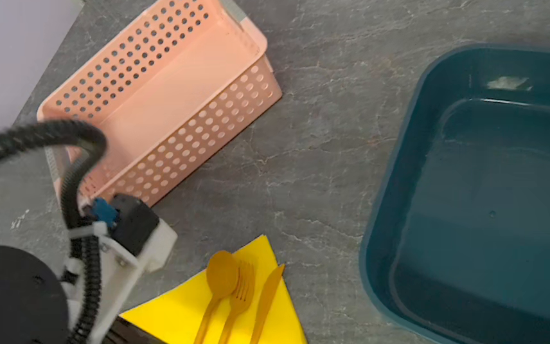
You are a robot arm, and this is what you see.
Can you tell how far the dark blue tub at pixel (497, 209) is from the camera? 393 mm
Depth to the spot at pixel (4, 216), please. 653 mm
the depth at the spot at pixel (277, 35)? 593 mm
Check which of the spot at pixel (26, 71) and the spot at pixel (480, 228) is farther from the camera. the spot at pixel (26, 71)
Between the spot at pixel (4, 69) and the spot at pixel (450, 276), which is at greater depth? the spot at pixel (4, 69)
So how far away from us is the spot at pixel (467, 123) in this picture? 435 mm
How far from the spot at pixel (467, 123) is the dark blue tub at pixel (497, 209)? 87 mm
